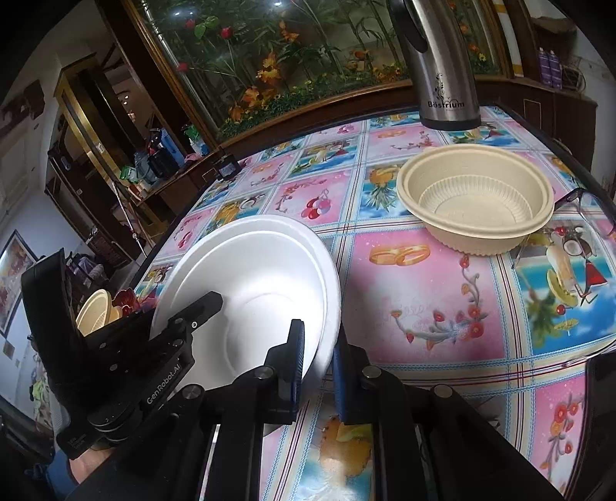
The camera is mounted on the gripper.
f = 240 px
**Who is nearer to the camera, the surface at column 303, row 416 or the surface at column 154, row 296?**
surface at column 303, row 416

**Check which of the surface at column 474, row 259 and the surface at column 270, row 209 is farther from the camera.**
surface at column 270, row 209

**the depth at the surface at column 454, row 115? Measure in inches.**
11.6

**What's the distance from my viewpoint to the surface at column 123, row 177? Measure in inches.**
56.7

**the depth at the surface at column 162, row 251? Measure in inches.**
17.7

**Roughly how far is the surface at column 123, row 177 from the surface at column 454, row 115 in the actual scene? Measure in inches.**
89.6

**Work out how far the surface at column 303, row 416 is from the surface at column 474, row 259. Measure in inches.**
7.0

